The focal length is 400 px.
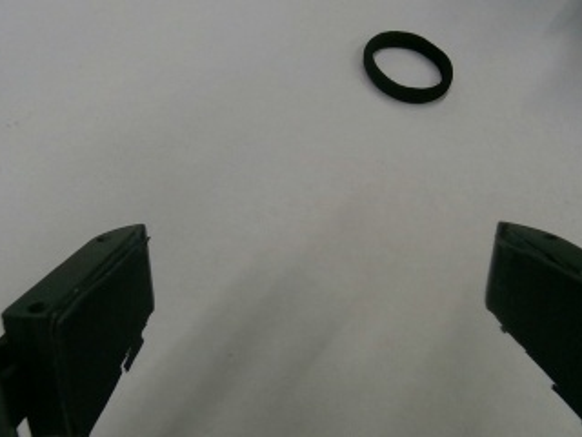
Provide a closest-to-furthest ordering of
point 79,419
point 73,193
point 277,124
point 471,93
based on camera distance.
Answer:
point 79,419, point 73,193, point 277,124, point 471,93

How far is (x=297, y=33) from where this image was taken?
0.217 metres

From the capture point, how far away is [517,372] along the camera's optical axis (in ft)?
0.460

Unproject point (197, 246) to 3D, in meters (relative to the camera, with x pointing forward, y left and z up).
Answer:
(0.152, 0.036, -0.011)

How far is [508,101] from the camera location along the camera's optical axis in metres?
0.205

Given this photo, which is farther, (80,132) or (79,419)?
(80,132)

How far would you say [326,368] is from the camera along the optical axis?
0.443 feet

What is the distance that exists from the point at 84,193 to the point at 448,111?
0.173m

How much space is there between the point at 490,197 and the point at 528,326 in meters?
0.112

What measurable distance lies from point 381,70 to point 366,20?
1.59 inches

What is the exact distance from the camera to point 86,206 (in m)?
0.156

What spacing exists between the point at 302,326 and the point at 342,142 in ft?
0.284

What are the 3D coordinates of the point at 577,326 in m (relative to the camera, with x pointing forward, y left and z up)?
(0.065, -0.047, -0.018)

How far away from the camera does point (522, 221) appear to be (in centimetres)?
17.1

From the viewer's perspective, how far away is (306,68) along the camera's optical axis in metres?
0.204

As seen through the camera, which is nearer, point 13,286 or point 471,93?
point 13,286

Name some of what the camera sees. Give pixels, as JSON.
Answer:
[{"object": "ring", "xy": [408, 93]}]

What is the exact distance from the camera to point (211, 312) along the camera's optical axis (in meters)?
0.141
